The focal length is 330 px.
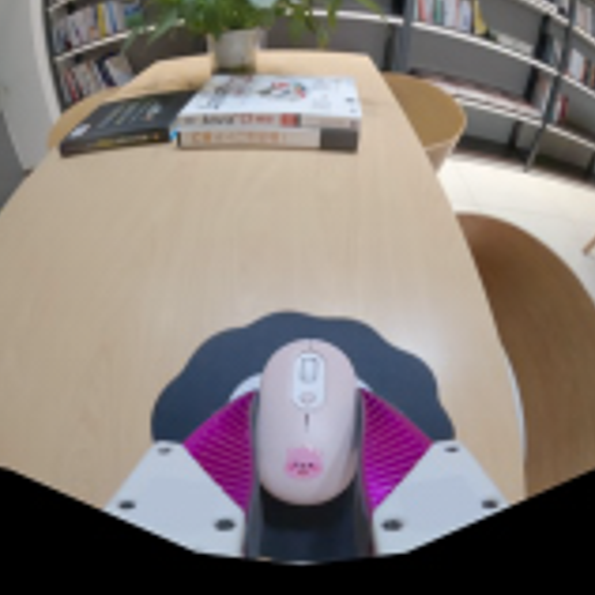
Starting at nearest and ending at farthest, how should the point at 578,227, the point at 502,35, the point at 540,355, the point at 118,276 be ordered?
the point at 118,276, the point at 540,355, the point at 502,35, the point at 578,227

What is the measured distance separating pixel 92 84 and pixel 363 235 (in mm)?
2339

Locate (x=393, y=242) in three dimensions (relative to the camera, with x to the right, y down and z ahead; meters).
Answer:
(0.100, -0.056, 0.330)

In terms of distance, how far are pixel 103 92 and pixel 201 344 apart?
98.1 centimetres

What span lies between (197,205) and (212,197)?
0.81 inches

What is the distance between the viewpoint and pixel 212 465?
0.096m

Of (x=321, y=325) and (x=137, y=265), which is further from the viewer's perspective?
(x=137, y=265)

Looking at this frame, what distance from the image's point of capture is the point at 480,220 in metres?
0.404

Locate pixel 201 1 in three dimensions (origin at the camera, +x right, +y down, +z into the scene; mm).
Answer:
(-160, -467, 345)

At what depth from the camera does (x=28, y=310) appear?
0.269 metres

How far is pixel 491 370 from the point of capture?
0.245 metres

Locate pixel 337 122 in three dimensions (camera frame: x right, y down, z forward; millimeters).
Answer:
(54, -237, 402)

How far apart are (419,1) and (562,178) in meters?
1.785

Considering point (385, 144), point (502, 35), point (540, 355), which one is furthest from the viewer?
point (502, 35)

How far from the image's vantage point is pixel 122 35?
122.2 centimetres

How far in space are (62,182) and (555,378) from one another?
0.787m

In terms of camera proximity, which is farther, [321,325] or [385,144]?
[385,144]

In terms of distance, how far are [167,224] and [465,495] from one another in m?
0.360

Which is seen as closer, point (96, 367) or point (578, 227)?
point (96, 367)

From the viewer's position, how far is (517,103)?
4.982 feet

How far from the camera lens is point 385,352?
0.255m

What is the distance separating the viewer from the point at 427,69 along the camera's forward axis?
1666 mm

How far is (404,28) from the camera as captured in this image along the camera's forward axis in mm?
1185
